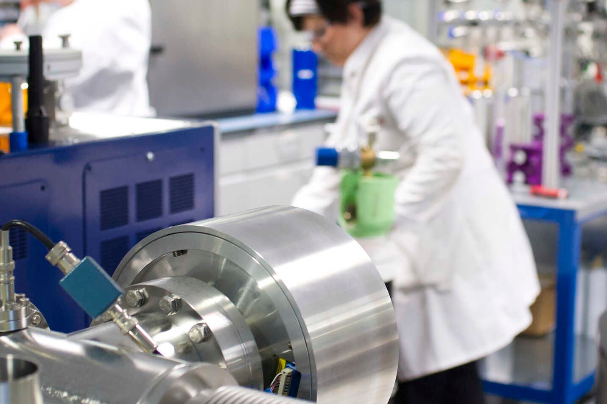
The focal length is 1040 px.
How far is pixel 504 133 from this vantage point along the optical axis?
3354 mm

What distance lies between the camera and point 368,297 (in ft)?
2.89

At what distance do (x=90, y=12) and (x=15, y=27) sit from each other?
0.79 meters

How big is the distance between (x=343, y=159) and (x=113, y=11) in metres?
1.29

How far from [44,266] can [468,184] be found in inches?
52.8

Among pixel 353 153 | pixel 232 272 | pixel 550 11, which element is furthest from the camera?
pixel 550 11

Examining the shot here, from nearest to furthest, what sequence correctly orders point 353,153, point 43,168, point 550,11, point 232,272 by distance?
point 232,272, point 43,168, point 353,153, point 550,11

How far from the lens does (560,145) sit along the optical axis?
11.1 feet

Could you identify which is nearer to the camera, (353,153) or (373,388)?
(373,388)

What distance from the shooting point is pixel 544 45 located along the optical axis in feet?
12.6

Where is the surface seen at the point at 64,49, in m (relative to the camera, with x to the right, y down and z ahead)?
(-0.39, -0.25, 1.71)

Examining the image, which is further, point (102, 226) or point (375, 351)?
point (102, 226)

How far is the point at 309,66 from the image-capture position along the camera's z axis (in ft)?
16.1

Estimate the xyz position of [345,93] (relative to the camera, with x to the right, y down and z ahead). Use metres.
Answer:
(0.11, -0.28, 2.69)

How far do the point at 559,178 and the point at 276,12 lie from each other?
3021 millimetres

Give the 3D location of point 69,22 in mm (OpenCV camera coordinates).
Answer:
(-734, -566, 3294)

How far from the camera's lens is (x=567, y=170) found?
11.5 ft

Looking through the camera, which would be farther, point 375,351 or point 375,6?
point 375,6

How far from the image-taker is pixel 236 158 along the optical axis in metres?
4.43

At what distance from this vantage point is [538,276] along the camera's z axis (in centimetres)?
372

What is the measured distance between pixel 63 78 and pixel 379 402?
98cm

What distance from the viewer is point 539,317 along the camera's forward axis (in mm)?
3606

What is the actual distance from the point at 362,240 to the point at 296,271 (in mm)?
1630
